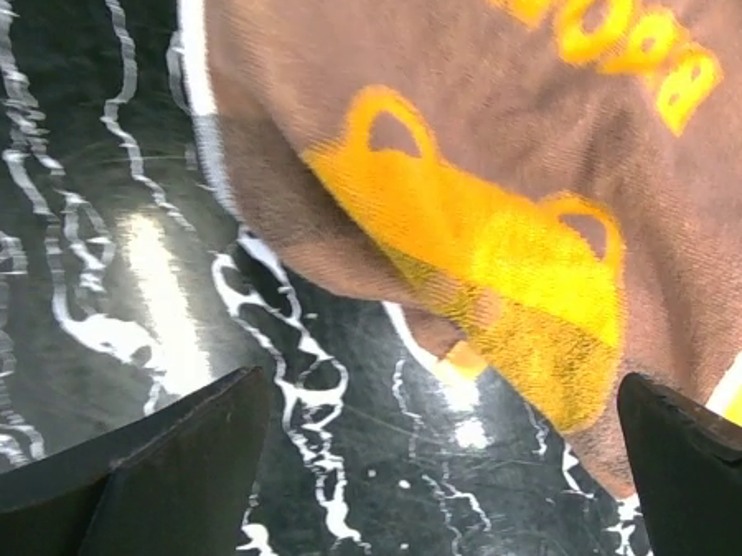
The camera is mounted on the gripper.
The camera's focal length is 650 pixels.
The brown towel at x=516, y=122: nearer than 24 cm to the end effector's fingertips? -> Yep.
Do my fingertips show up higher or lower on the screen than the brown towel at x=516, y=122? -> Lower.
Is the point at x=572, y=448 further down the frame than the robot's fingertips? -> Yep.
